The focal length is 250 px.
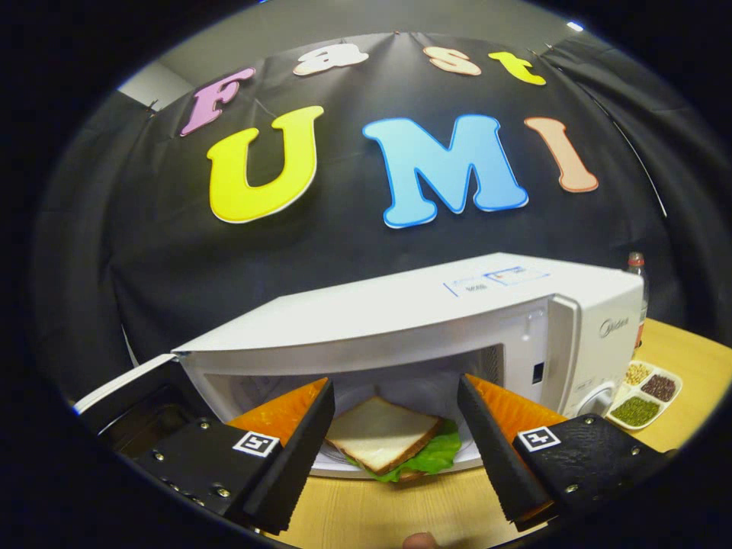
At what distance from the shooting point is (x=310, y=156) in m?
0.476

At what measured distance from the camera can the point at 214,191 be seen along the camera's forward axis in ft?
1.592

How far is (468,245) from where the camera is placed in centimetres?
47.7

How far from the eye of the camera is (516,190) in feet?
1.520

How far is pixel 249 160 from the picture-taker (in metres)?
0.487

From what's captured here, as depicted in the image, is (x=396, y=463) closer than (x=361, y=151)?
Yes

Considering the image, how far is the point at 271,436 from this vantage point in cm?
7.8

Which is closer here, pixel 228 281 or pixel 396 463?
pixel 396 463

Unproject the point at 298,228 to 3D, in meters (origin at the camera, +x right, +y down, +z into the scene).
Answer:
(-0.142, -0.108, 0.489)

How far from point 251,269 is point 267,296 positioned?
0.076 m

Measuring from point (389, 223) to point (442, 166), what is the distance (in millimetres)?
196

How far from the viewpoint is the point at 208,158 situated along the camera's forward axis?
1.600ft

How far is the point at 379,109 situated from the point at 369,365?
0.625 meters

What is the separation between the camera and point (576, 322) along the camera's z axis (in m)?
0.112

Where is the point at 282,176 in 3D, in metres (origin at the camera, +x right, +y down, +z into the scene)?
(-0.187, -0.241, 0.474)

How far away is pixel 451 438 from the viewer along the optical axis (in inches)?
7.91

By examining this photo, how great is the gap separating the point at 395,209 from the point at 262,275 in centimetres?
32.0

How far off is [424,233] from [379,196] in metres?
0.129

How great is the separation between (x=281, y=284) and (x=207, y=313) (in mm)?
226

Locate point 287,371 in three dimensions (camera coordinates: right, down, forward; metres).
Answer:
(-0.058, 0.079, 0.158)

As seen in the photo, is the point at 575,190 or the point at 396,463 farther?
the point at 575,190
